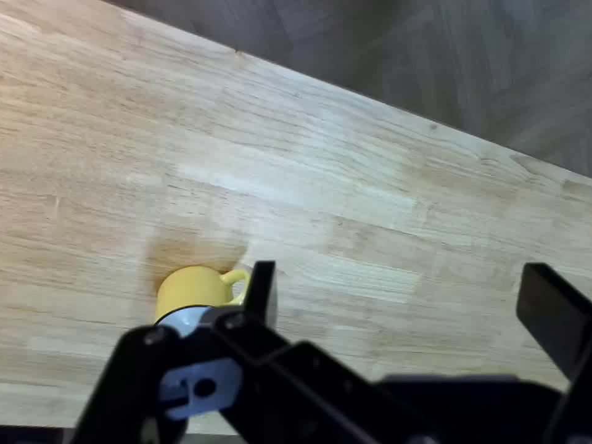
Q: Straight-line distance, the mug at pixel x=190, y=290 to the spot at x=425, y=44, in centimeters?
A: 105.7 centimetres.
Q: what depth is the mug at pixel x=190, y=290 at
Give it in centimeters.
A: 48.0 centimetres.
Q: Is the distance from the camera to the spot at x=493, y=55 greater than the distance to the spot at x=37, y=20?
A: Yes.
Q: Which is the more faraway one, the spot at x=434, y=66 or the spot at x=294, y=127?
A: The spot at x=434, y=66.
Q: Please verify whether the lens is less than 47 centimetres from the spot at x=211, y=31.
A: No.
